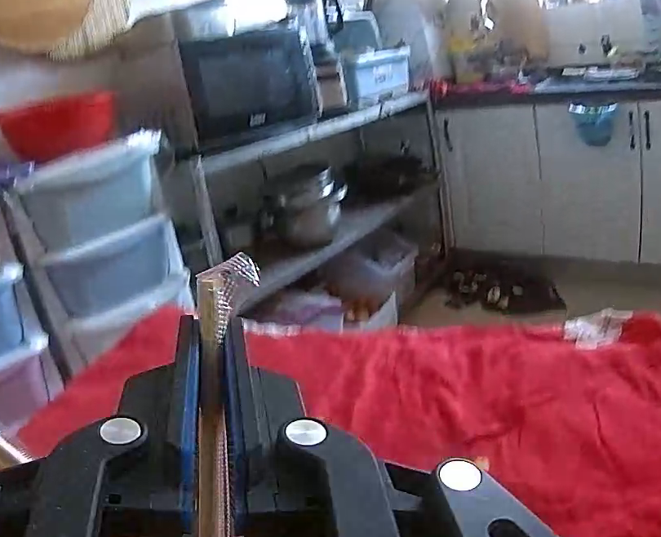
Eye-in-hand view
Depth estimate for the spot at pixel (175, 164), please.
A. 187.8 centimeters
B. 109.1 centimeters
B.
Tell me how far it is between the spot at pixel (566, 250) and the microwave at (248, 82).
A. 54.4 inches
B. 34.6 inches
A.
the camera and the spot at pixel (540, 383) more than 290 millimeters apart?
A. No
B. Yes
B.
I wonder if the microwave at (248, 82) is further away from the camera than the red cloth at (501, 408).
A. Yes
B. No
A.
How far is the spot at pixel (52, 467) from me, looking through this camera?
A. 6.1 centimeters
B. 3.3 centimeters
A.
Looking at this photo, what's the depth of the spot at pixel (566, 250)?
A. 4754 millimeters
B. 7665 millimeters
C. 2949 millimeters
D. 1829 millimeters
D.
